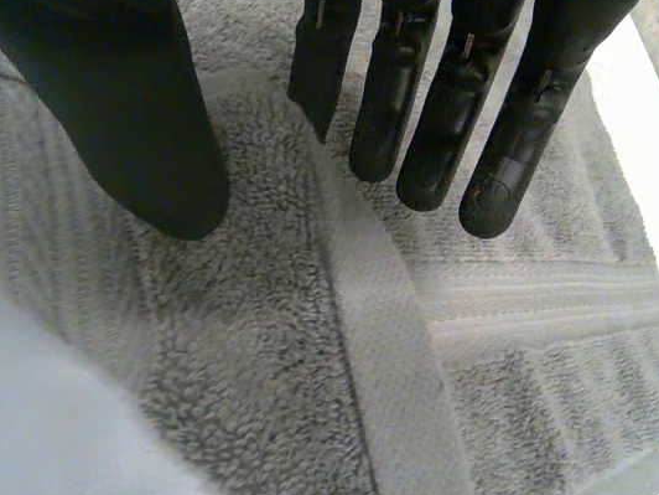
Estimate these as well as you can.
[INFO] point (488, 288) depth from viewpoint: 186 mm
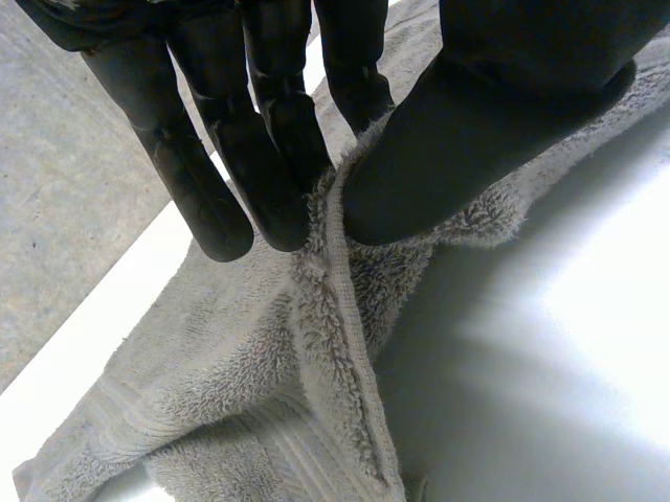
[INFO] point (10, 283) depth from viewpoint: 561 mm
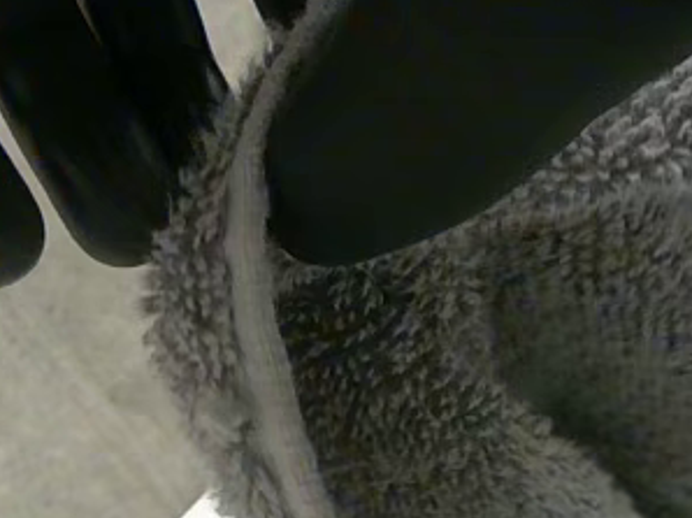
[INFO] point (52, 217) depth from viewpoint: 700 mm
